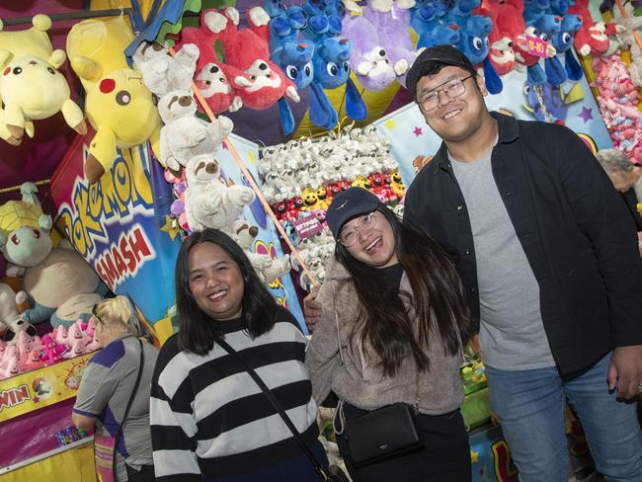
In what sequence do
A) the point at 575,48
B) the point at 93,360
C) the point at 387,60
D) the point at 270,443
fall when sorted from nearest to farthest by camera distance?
the point at 270,443, the point at 93,360, the point at 387,60, the point at 575,48

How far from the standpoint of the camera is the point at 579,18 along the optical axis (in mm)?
4145

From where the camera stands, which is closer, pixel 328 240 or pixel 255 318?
pixel 255 318

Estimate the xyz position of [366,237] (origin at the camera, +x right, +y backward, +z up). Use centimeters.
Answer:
(13, -167, 1)

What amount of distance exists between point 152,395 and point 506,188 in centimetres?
112

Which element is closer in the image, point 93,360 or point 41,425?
point 93,360

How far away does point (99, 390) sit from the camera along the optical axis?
2287 millimetres

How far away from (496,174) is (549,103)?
138 inches

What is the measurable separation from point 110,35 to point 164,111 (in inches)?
20.9

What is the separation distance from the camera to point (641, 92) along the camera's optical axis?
4.77m

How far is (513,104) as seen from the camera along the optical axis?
4.63 metres

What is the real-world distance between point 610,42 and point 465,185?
3645 millimetres

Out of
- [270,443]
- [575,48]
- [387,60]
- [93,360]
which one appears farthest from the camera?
[575,48]

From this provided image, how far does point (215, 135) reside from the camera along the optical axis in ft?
8.21

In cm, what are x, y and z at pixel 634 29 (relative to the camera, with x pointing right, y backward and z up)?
(245, -462, 165)

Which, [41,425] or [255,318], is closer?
[255,318]

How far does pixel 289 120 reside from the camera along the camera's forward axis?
3.16 m

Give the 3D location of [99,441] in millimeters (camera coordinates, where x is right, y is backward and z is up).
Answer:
(-931, -2486, -844)

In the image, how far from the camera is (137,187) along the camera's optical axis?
290 centimetres

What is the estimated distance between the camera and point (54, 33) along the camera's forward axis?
3.23 meters

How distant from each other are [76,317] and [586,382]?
4.19 meters

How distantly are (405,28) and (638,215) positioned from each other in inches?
67.4

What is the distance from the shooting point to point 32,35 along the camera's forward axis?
2.75 m
